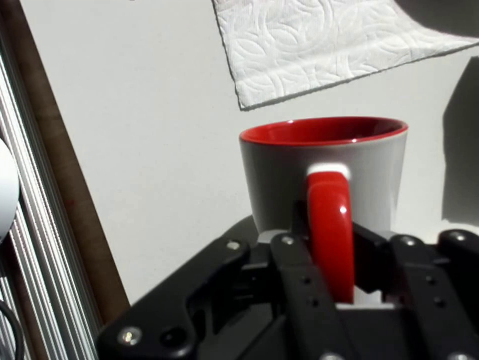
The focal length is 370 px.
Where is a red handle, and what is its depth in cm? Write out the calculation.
Location: (327, 196)
Edges: (311, 238), (352, 235)
Size in pixels = √((352 − 311)² + (238 − 235)²) = 41 px
Physical size ≈ 1.5 cm
Distance = focal length × physical size / size in pixels = 370 × 1.5 / 41 = 13.5 cm
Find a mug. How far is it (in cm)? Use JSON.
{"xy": [309, 156], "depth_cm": 15.3}
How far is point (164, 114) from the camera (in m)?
0.298
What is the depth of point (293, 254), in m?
0.116
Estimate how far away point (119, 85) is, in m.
0.305
